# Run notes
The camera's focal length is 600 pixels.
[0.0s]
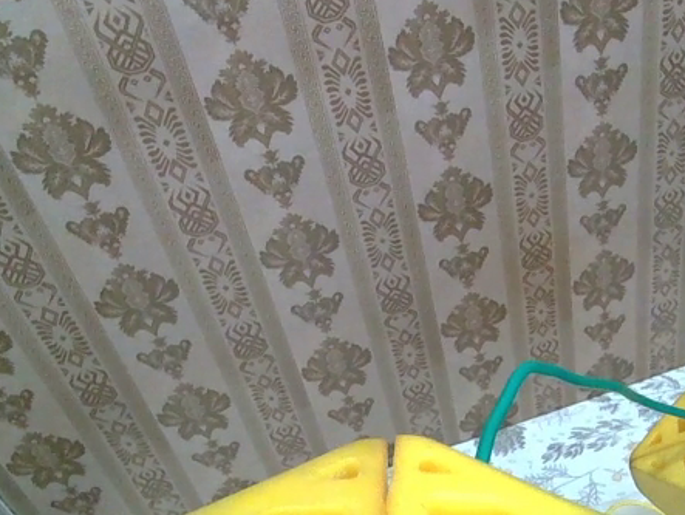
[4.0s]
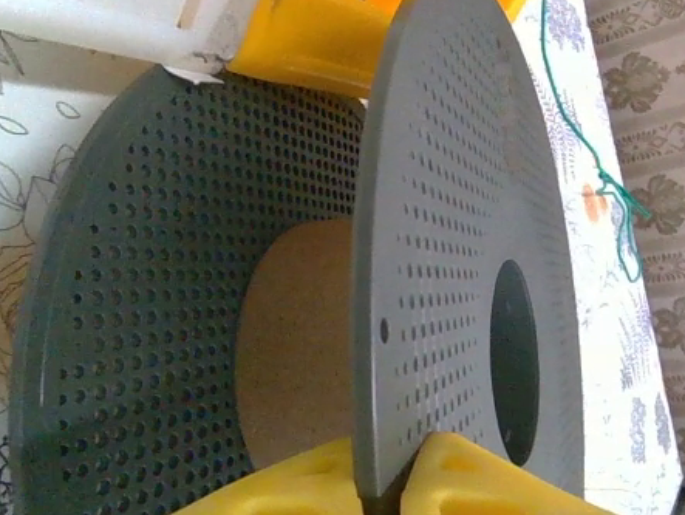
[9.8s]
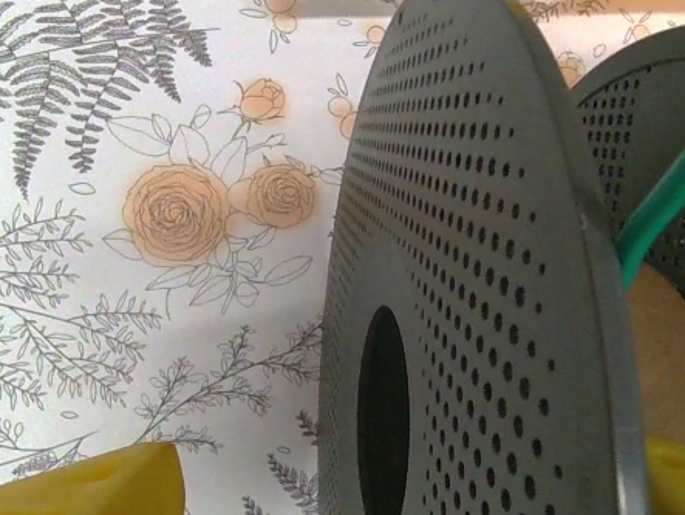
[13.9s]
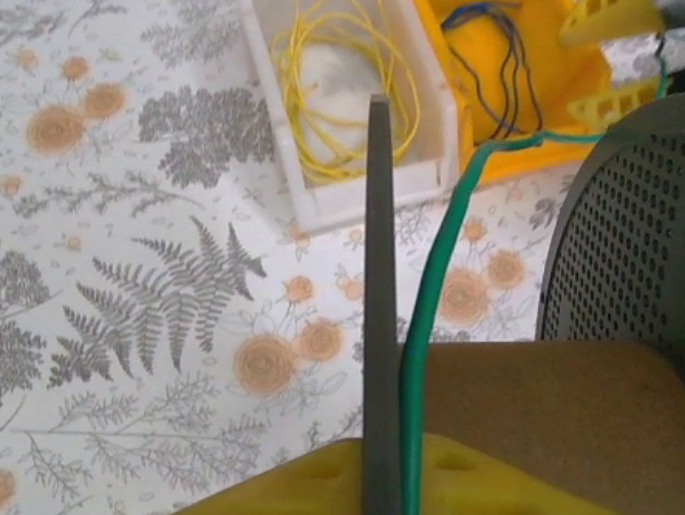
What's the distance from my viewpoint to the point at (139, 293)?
0.424m
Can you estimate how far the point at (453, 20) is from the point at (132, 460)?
0.417m
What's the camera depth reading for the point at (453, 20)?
0.505m
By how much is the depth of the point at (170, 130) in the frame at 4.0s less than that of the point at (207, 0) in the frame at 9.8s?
0.100m
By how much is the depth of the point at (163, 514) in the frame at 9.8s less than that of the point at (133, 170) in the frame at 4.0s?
0.047m
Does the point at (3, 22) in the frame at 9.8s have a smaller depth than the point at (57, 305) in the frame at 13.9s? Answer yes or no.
Yes
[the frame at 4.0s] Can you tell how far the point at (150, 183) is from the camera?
0.142m
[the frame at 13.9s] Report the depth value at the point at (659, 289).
0.139m
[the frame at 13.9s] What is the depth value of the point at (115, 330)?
0.415m
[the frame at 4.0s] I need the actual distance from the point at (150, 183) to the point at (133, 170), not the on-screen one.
0.005m
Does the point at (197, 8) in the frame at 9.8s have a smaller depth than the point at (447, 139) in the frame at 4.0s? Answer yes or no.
No
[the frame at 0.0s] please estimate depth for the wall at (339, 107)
0.464m
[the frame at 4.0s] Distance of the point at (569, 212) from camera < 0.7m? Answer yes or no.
Yes
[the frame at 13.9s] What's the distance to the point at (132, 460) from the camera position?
0.389m
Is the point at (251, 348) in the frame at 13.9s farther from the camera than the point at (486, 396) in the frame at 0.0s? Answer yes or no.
No
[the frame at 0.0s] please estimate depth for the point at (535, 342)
0.623m
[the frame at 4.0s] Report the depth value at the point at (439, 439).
0.087m
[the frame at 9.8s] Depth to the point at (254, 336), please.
0.240m
